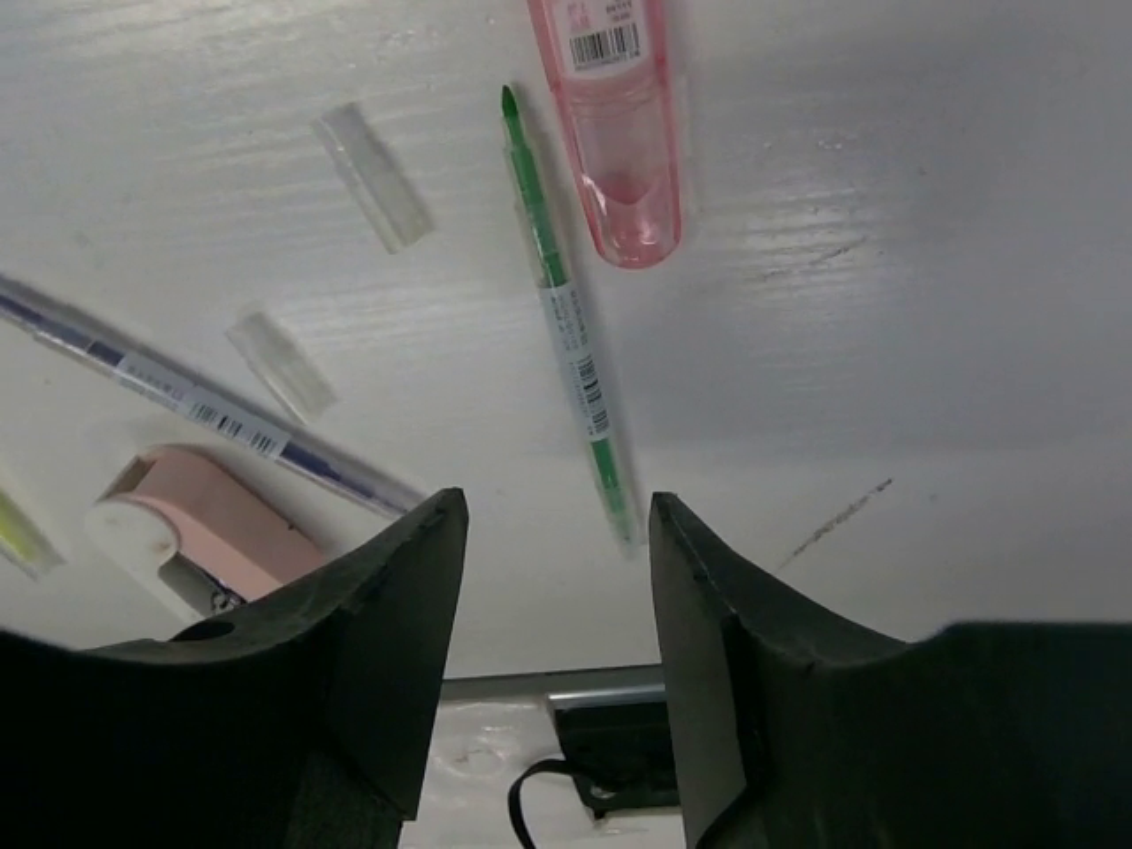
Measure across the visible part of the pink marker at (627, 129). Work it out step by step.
Physical span ≈ 2.4 cm
Edges: (564, 136), (673, 125)
Span in the image = √((673 - 564)² + (136 - 125)²) = 110 px
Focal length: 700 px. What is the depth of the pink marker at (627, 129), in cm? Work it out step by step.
Depth = focal length × physical span / span in the image = 700 × 2.4 / 110 = 15.3 cm
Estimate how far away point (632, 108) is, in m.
0.151
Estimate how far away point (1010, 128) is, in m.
0.153
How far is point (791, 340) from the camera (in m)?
0.186
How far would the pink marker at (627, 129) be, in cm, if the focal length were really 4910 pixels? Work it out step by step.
Depth = focal length × physical span / span in the image = 4910 × 2.4 / 110 = 107.1 cm
